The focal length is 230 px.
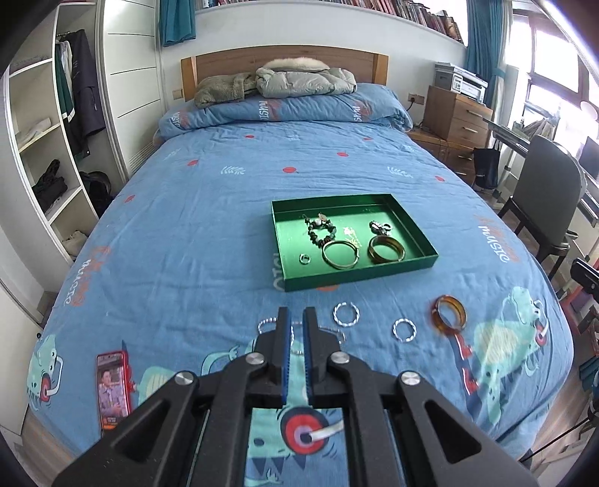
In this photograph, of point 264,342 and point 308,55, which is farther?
point 308,55

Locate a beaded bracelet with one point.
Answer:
(321, 232)

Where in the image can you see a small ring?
(304, 259)

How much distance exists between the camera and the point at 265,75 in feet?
3.28

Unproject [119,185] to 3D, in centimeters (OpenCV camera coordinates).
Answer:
(-114.0, -43.1, 111.2)

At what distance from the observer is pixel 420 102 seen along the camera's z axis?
1.49 meters

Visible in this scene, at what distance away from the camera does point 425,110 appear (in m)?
1.53

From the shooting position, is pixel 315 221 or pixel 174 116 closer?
pixel 315 221

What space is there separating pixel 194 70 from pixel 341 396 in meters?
1.94

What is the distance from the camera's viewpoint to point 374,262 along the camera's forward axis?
0.41 m

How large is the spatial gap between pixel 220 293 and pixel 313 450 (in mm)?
281

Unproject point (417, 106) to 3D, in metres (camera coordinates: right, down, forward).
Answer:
(1.063, -1.289, 1.519)

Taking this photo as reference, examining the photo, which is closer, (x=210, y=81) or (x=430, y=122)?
(x=210, y=81)

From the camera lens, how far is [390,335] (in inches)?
12.37

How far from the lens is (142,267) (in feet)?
1.32

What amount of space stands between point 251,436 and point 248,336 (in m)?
0.15

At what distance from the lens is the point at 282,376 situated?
73 millimetres

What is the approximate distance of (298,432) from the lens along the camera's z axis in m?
0.23

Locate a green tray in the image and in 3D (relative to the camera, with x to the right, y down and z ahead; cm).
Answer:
[404,268], at (19.5, 2.9, 38.3)

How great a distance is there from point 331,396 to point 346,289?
0.31 meters
